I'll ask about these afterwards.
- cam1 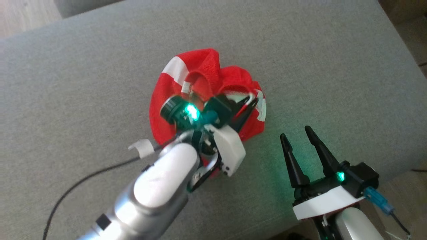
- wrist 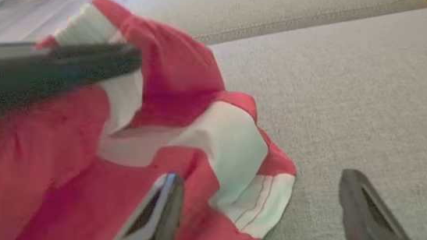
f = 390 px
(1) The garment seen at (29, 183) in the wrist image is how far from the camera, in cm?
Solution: 14.1
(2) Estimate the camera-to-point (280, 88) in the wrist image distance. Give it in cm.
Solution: 29.8
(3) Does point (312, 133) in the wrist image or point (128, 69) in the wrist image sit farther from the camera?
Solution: point (312, 133) in the wrist image
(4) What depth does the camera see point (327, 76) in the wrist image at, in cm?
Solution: 30.0
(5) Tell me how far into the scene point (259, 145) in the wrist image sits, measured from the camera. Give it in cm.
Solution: 19.8
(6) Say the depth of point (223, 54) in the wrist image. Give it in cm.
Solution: 38.8
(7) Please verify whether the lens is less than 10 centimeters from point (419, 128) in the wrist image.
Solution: Nope
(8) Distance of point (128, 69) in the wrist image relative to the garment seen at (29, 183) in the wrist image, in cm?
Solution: 5.4
